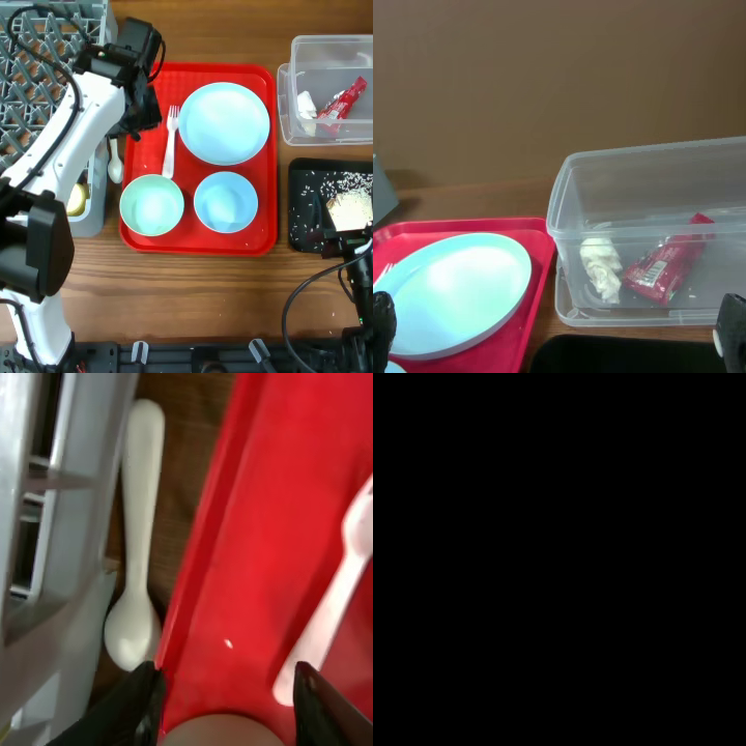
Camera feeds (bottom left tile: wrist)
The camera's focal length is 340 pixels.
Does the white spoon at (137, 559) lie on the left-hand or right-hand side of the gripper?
left
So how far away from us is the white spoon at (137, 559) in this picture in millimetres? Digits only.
194
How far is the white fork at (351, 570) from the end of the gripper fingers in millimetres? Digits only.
123
